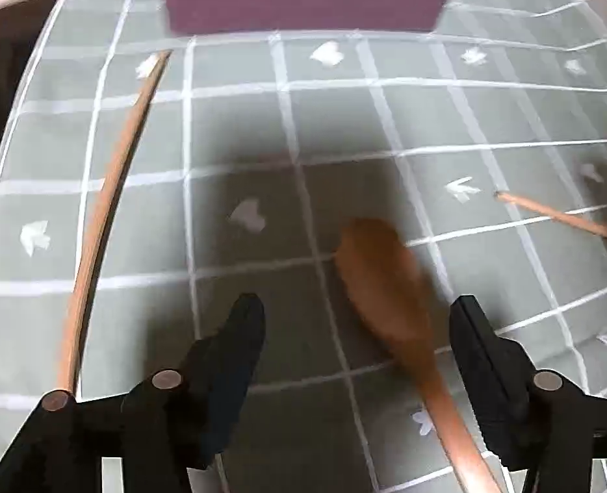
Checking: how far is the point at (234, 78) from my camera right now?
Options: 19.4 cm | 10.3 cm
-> 19.4 cm
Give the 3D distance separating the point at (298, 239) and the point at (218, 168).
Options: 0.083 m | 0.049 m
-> 0.049 m
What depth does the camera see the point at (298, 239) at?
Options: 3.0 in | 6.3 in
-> 6.3 in
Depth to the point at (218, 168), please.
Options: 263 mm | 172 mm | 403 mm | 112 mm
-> 172 mm
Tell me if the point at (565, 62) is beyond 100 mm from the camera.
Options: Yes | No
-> Yes
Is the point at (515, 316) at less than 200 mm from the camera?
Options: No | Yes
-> Yes
